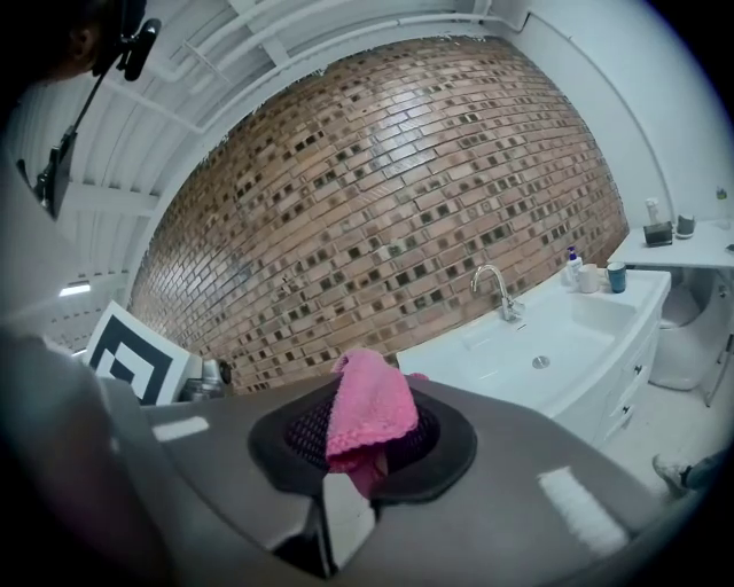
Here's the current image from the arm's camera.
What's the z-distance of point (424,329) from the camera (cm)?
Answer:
around 69.9 cm
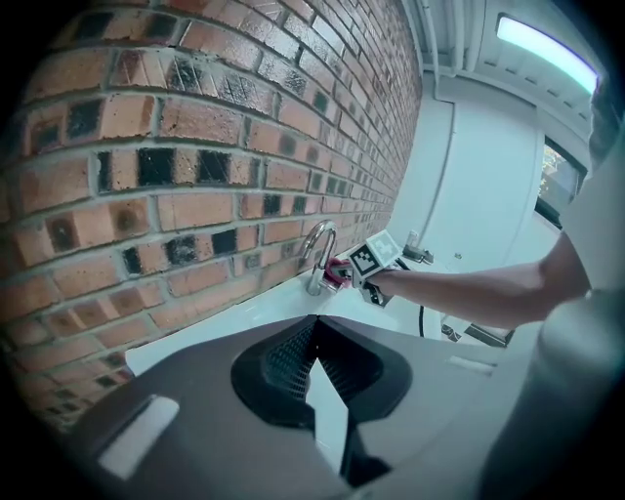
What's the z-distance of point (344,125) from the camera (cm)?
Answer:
around 32.4 cm
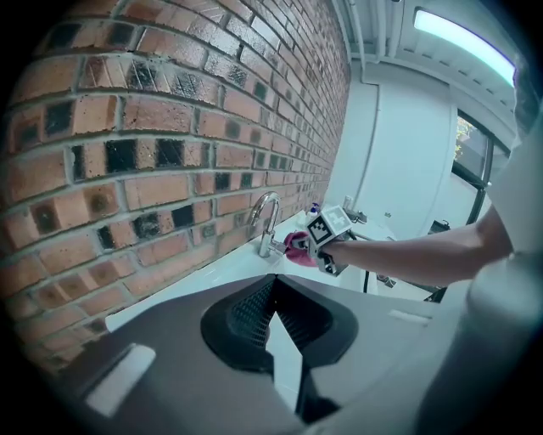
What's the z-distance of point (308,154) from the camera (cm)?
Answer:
around 63.4 cm
